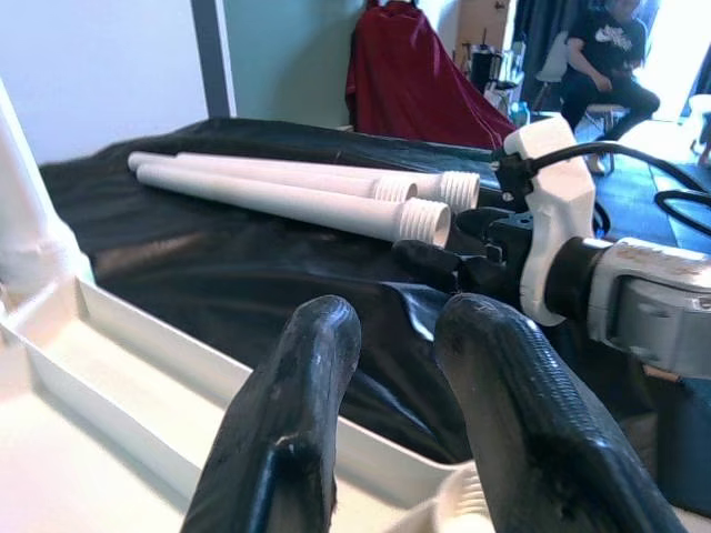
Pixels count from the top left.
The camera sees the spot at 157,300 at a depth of 12.1 in.
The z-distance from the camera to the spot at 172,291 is 12.5 in.
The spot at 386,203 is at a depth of 15.5 in.
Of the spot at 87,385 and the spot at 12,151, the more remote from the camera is the spot at 12,151.
